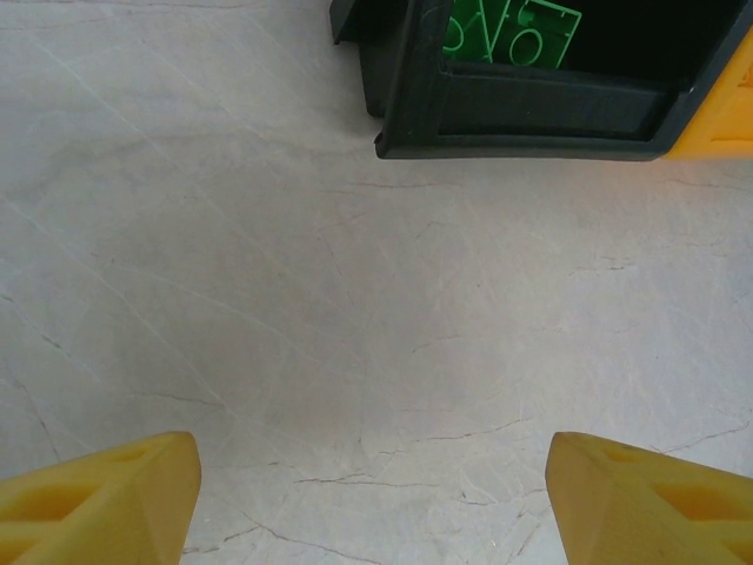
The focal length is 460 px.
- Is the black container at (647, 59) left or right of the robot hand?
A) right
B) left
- A)
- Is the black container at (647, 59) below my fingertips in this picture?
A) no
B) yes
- A)
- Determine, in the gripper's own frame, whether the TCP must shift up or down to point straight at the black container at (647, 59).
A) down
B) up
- B)
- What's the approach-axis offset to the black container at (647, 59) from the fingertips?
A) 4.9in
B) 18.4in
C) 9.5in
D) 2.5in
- A)
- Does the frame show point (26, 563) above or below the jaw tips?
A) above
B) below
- B)
